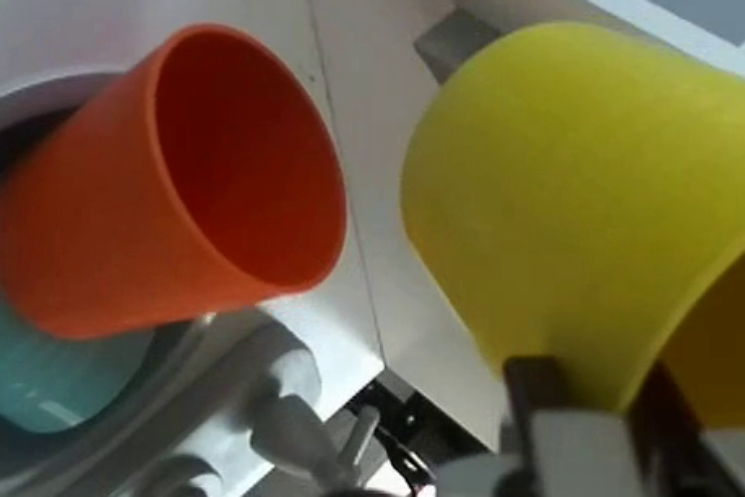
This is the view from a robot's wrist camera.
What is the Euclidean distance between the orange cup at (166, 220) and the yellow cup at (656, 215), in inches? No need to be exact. 6 inches.
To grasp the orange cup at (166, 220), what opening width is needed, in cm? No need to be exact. 7 centimeters.
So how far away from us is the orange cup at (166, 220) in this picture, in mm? 287 millimeters.
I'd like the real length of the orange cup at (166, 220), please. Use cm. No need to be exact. 10 centimeters.
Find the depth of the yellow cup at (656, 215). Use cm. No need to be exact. 15 centimeters.
